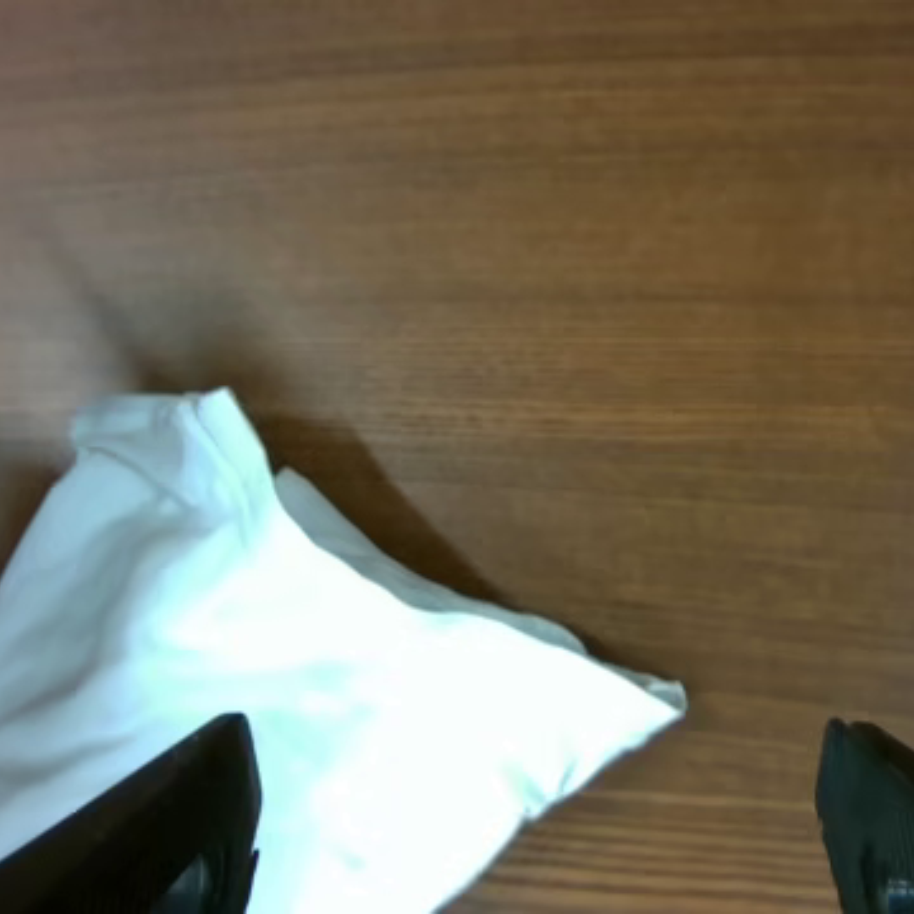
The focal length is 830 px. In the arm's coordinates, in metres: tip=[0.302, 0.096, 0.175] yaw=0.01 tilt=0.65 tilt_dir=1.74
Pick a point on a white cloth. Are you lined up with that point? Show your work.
White cloth: at (199, 600)
Spot straight below the gripper: (620, 679)
Gap right in the image ≈ -0.133 m
Gap up in the image ≈ 0.023 m
Image right, in the arm's axes = (cos(yaw), sin(yaw)) = (cos(0.01), sin(0.01)) = (1.000, 0.010)
Image up, in the arm's axes = (-sin(yaw), cos(yaw)) = (-0.010, 1.000)
Move = gap right × image right + gap up × image up = -0.133 × (1.000, 0.010) + 0.023 × (-0.010, 1.000) = (-0.133, 0.022) m
Goal = tip + move = (0.302, 0.096) + (-0.133, 0.022) = (0.169, 0.118) m
Length of the move = √((-0.133)² + 0.022²) = 0.135 m
Lined up (within 0.02 m)? 0.135 ≥ 0.02, so no
